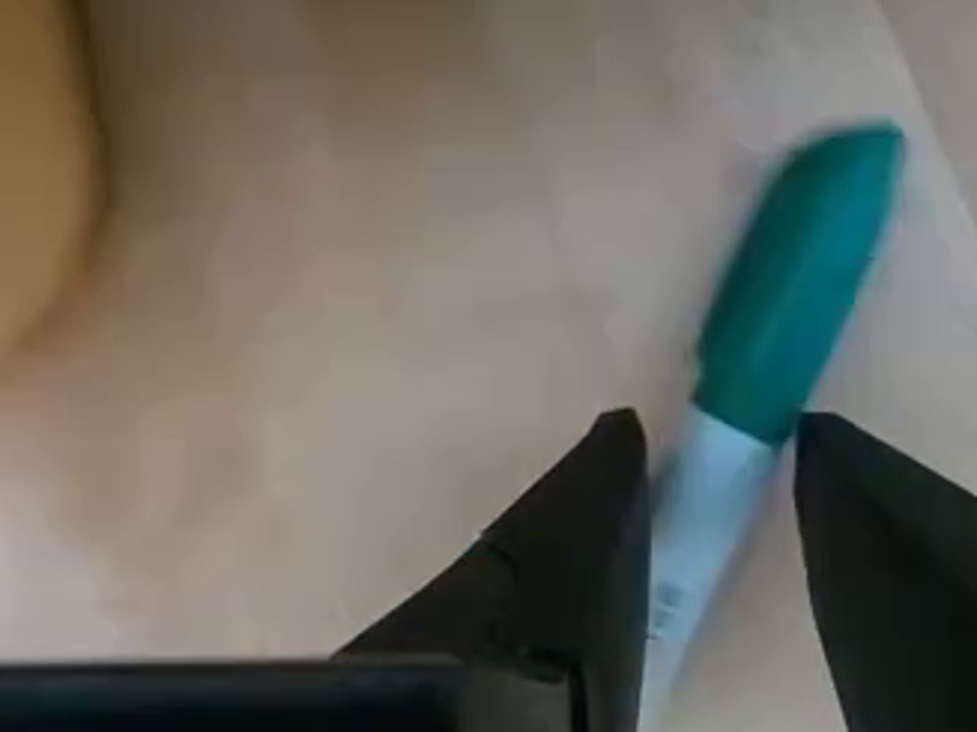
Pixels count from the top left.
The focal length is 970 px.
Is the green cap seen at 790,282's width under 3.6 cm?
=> Yes
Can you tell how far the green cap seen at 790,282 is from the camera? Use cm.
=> About 10.9 cm.
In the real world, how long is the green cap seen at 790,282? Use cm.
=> It measures roughly 3.9 cm.
